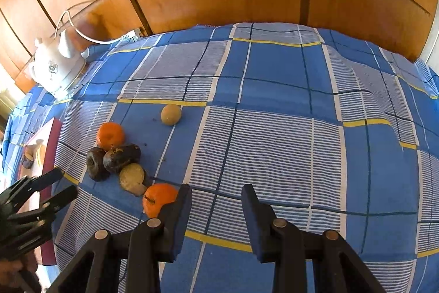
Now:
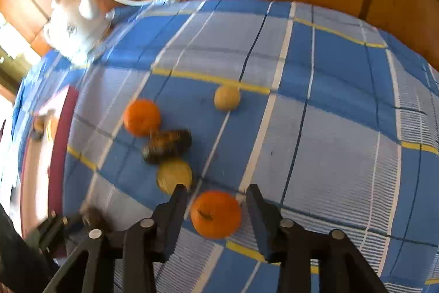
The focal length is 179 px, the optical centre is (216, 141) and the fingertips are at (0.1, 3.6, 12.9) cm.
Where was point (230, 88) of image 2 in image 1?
[172, 107]
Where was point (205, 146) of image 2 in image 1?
[156, 154]
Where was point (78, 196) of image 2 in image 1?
[64, 207]
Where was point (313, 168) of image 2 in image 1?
[244, 159]
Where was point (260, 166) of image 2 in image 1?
[197, 163]
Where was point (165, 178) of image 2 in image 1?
[126, 180]
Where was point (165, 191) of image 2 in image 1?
[129, 191]
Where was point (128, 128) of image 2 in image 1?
[99, 146]
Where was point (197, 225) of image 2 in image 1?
[146, 209]
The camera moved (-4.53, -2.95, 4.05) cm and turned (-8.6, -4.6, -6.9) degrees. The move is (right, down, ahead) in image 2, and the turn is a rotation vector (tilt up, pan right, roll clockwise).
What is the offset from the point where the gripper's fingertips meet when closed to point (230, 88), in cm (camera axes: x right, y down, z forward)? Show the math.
Match in image 1: (172, 107)
Lens distortion: too large to triangulate
Estimated depth ≈ 17.4 cm
Right of the camera = (x - centre x) * depth / focal length = (230 - 216) * 17.4 / 179 = 1.4 cm
Down from the camera = (y - centre y) * depth / focal length = (88 - 141) * 17.4 / 179 = -5.2 cm
From the fingertips = (right, down, depth) - fingertips = (1.4, -5.2, 17.4) - (0.1, 3.6, 12.9) = (1.3, -8.8, 4.5) cm
Between the fingers? no
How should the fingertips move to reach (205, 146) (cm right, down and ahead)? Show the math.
Match in image 1: (156, 154)
Lens distortion: too large to triangulate
Estimated depth ≈ 17.6 cm
Right of the camera = (x - centre x) * depth / focal length = (205 - 216) * 17.6 / 179 = -1.1 cm
Down from the camera = (y - centre y) * depth / focal length = (146 - 141) * 17.6 / 179 = 0.5 cm
From the fingertips = (right, down, depth) - fingertips = (-1.1, 0.5, 17.6) - (0.1, 3.6, 12.9) = (-1.2, -3.1, 4.7) cm
Between the fingers? no
